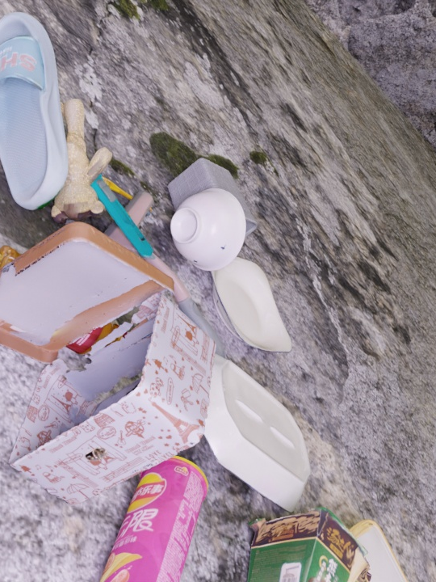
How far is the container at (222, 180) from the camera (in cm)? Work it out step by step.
Opposite edges: (168, 189), (255, 220)
True size across the view ≈ 14.2 cm
Size in pixels = √((255 - 168)² + (220 - 189)²) = 92 px
Focal length ≈ 740 px
Depth = focal length × true size / size in pixels = 740 × 14.2 / 92 = 114.2 cm
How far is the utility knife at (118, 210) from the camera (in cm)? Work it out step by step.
Opposite edges: (94, 179), (150, 257)
True size across the view ≈ 12.1 cm
Size in pixels = √((150 - 94)² + (257 - 179)²) = 96 px
Depth = focal length × true size / size in pixels = 740 × 12.1 / 96 = 93.3 cm
